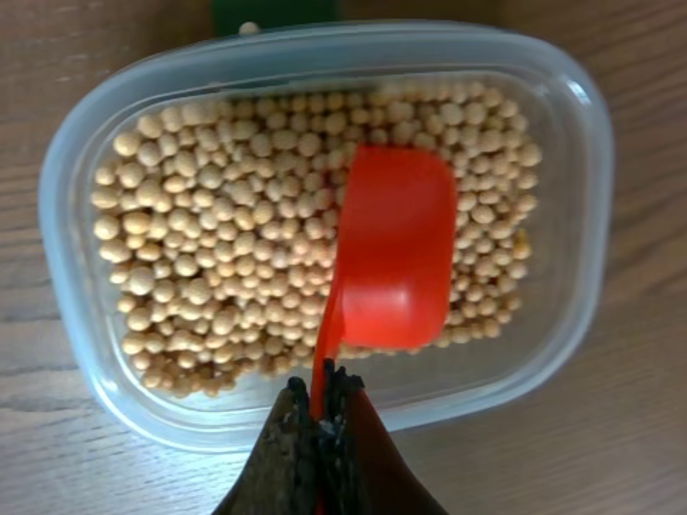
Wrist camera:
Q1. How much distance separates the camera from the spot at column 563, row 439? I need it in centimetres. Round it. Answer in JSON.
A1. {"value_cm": 27}

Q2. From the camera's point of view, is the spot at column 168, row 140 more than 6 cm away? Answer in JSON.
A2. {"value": true}

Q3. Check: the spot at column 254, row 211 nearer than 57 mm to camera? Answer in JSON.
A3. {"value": false}

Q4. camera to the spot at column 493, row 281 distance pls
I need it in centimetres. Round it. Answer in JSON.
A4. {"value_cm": 18}

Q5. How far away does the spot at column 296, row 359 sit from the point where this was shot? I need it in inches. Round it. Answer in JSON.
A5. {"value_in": 6}

